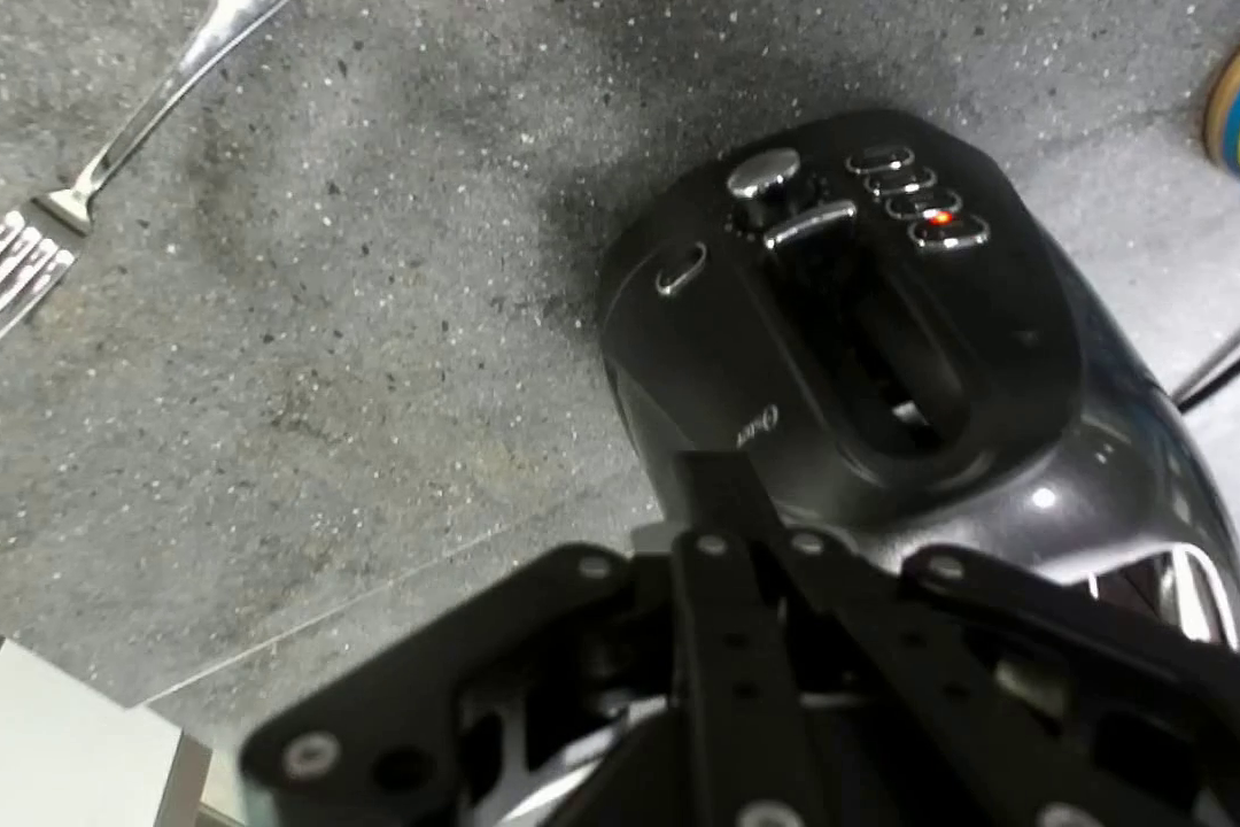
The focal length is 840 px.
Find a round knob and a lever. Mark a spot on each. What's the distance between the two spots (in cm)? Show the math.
Round knob: at (765, 172), depth ≈ 27.4 cm
Lever: at (808, 225), depth ≈ 26.7 cm
Offset in the image plane ≈ 2.2 cm
Depth offset = 27.4 - 26.7 = 0.7 cm
Straight-line distance = √(offset in the image plane² + depth offset²) = √(2.2² + 0.7²) = 2.3 cm
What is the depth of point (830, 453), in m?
0.219
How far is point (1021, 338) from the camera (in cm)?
22.1
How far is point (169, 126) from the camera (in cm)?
29.2
